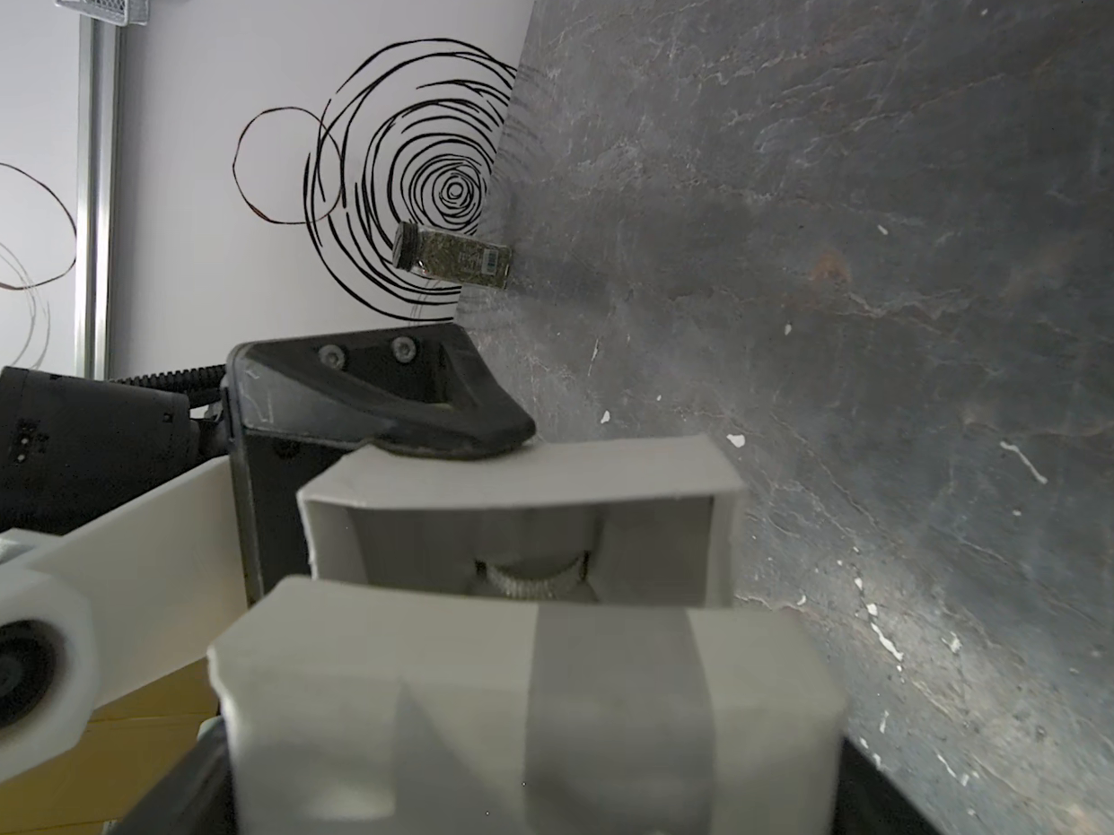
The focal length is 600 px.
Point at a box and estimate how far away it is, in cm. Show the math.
Pixel: (464, 745)
Opposite edges: (230, 742), (840, 744)
Span in pixels = √((840 - 230)² + (744 - 742)²) = 610 px
Actual span ≈ 6.9 cm
Distance = focal length × actual span / span in pixels = 600 × 6.9 / 610 = 6.8 cm
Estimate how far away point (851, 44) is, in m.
0.254
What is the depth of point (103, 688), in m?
0.141
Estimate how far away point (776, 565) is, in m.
0.256
